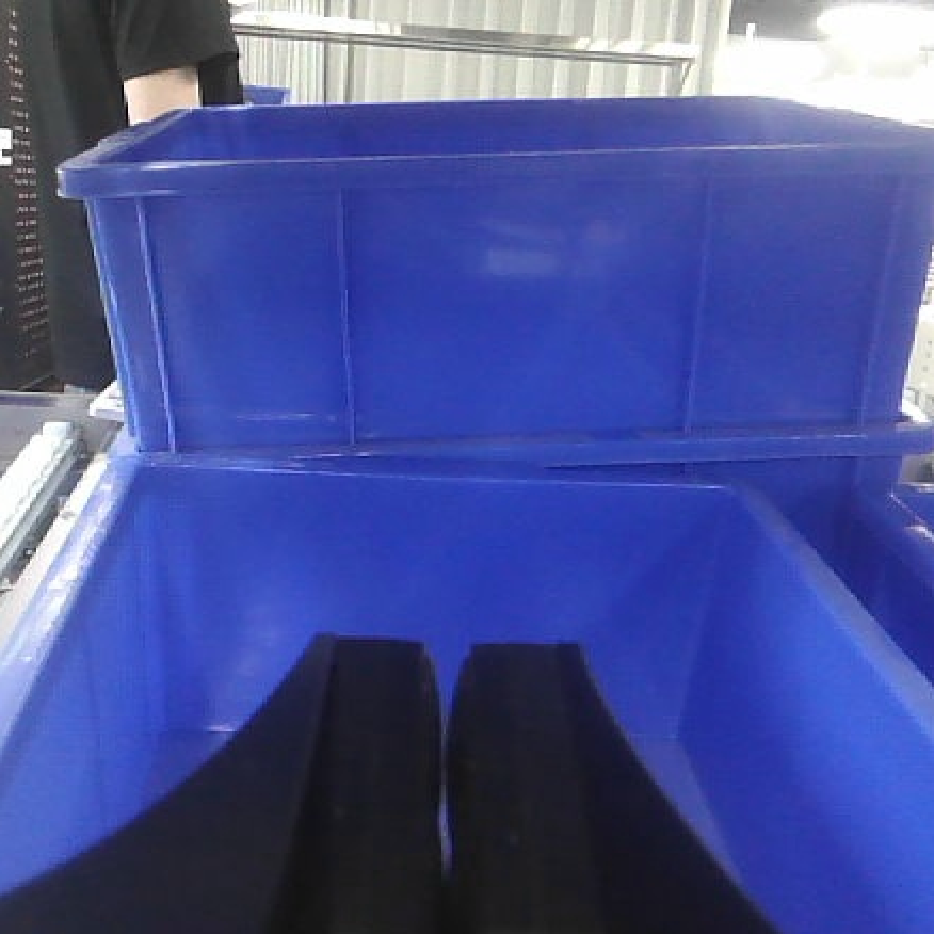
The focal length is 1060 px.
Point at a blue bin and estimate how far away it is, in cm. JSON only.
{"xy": [348, 278], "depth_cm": 54.4}
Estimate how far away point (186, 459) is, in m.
0.554
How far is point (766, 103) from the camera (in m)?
0.741
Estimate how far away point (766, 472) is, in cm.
59.5
